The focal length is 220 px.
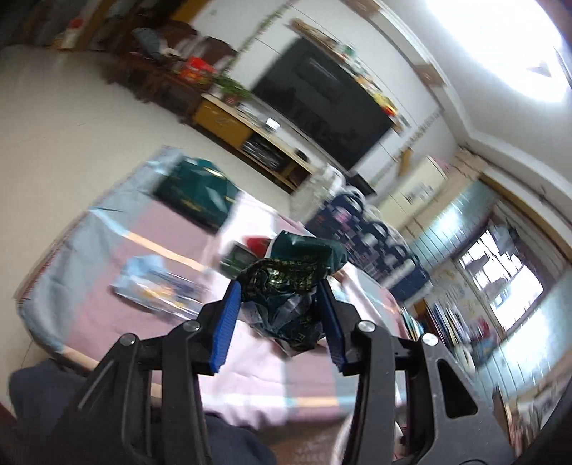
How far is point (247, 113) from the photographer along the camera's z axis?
2184mm

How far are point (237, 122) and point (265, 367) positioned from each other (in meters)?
2.217

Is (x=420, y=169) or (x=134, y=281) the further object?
(x=420, y=169)

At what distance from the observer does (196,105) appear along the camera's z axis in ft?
6.270

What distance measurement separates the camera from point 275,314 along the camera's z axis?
113 mm

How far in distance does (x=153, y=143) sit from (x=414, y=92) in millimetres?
3103

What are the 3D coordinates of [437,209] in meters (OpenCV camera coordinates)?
(2.286, -0.288, 2.514)

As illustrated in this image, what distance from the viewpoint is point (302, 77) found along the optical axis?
209.9cm

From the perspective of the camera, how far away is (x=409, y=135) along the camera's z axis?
96.55 inches

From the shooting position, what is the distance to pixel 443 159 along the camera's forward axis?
261.8cm

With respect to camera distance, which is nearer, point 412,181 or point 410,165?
point 412,181

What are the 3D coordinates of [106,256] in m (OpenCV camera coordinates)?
(-0.221, 0.035, 0.222)

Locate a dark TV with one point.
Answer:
(322, 100)

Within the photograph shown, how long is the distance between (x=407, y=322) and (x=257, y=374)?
761mm

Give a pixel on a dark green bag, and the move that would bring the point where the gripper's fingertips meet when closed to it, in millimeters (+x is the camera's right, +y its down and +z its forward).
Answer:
(197,190), offset (-144, -106, 245)

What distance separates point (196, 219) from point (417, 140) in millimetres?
3262

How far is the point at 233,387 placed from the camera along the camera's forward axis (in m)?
0.216

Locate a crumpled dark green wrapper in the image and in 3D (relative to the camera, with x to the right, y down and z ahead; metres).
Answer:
(291, 277), at (0.009, 0.028, 0.126)

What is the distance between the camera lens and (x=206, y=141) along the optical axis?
2064 mm

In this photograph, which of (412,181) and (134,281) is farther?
(412,181)

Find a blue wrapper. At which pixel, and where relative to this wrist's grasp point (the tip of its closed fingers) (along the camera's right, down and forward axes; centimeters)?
(157,286), offset (-15.0, 3.7, 11.2)

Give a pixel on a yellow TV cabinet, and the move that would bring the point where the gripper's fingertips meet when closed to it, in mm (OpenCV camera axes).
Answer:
(250, 132), offset (-268, -1037, 1984)
